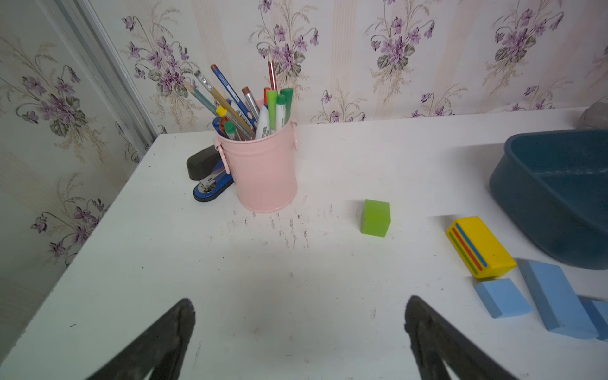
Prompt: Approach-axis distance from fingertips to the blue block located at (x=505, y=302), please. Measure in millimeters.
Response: That'd be 69 millimeters.

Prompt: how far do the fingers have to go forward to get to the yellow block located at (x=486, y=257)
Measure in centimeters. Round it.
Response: About 10 centimeters, forward only.

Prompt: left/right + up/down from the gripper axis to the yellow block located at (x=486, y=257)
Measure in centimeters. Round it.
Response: In the gripper's own frame, pointing the fingers straight at the yellow block located at (x=486, y=257) calls for a shift of 19 centimeters right and 7 centimeters down.

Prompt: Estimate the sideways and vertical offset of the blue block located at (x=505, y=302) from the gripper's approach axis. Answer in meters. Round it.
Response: The in-plane displacement from the gripper axis to the blue block located at (x=505, y=302) amounts to 0.19 meters right and 0.09 meters down.

